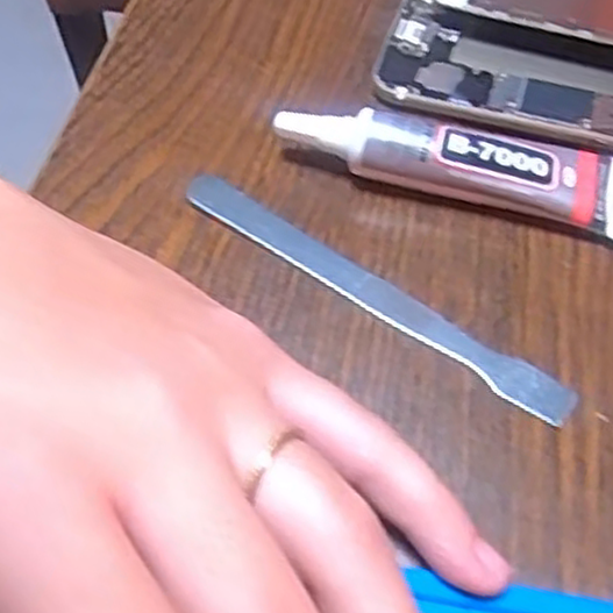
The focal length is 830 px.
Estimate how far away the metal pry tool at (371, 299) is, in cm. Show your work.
Opposite edges: (188, 184), (572, 414)
Actual size parallel to the image plane: about 11.8 cm
Size in pixels = sqrt((572 - 188)^2 + (414 - 184)^2) = 448 px
Depth = focal length * actual size / size in pixels = 830 * 11.8 / 448 = 21.9 cm
